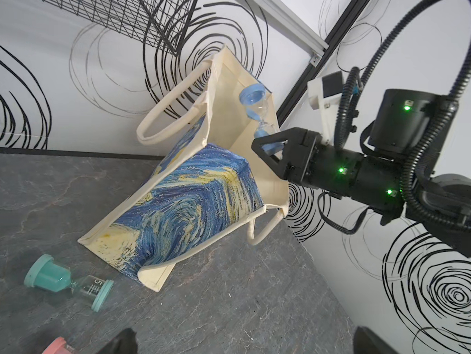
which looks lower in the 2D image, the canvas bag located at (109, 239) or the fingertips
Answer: The fingertips
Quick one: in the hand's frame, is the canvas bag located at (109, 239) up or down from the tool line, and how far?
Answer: Down: 147 millimeters
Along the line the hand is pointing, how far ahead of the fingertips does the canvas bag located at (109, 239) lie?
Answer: 273 millimeters
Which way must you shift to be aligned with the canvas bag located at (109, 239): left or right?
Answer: Left
